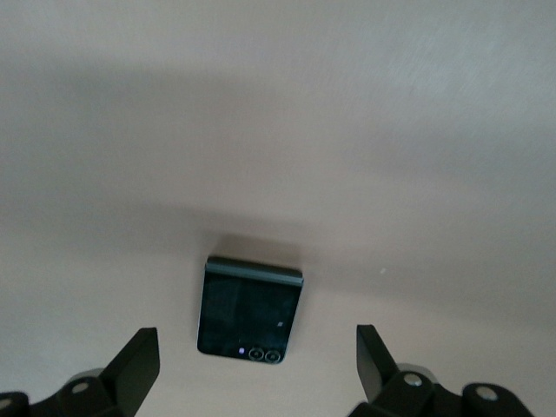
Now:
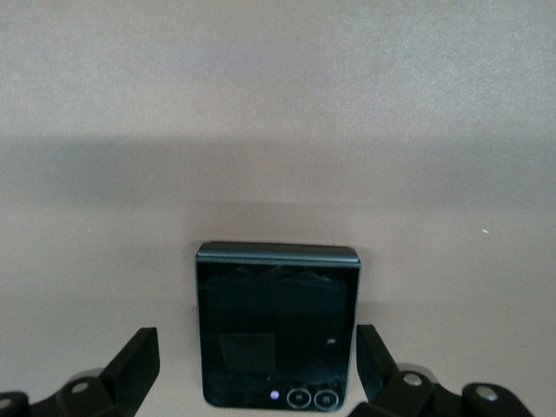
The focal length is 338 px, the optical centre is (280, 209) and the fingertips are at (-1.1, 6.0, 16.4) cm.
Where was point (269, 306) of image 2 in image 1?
[245, 300]
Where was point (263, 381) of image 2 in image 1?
[236, 342]
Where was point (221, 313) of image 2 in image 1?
[216, 300]
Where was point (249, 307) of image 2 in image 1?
[233, 300]
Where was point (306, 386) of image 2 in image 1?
[261, 347]
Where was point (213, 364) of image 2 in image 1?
[206, 329]
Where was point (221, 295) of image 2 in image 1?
[217, 291]
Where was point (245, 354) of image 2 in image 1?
[227, 325]
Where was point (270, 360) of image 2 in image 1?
[242, 330]
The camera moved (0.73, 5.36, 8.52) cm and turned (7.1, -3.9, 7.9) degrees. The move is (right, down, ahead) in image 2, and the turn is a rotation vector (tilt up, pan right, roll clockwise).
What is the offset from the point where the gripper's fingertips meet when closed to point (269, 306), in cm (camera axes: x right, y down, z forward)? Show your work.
In image 1: (245, 300)
Lens distortion: small
Without the rotation = (245, 300) rotated by (-7.1, 3.9, -7.9) degrees = (283, 349)
Disparity in y = 349 - 306 = 43 px
Pixels from centre = 349 - 209 = 140 px
Depth = (focal length × move down - pixels from centre × move ahead) / disparity = (338 × 5.36 - 140 × 8.52) / 43 = (1811.68 - 1192.8) / 43 = 618.88 / 43 = 14.4 cm
Right of the camera = (x - centre x) × depth / focal length = (269 - 280) × 14.4 / 338 = -0.5 cm
Down from the camera = (y - centre y) × depth / focal length = (306 - 209) × 14.4 / 338 = 4.1 cm
Offset = (right, down, depth) - fingertips = (-0.5, 4.1, 14.4) - (-1.1, 6.0, 16.4) = (0.6, -1.9, -2.0) cm
Would closing now pinch that exact spot? no
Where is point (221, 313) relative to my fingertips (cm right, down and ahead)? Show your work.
In image 1: (216, 300)
Lens distortion: small
Without the rotation = (216, 300) rotated by (-7.1, 3.9, -7.9) degrees = (254, 352)
Disparity in y = 352 - 313 = 39 px
Pixels from centre = 352 - 209 = 143 px
Depth = (focal length × move down - pixels from centre × move ahead) / disparity = (338 × 5.36 - 143 × 8.52) / 39 = (1811.68 - 1218.36) / 39 = 593.32 / 39 = 15.2 cm
Right of the camera = (x - centre x) × depth / focal length = (221 - 280) × 15.2 / 338 = -2.7 cm
Down from the camera = (y - centre y) × depth / focal length = (313 - 209) × 15.2 / 338 = 4.7 cm
Offset = (right, down, depth) - fingertips = (-2.7, 4.7, 15.2) - (-1.1, 6.0, 16.4) = (-1.6, -1.3, -1.2) cm
Would closing now pinch that exact spot? maybe
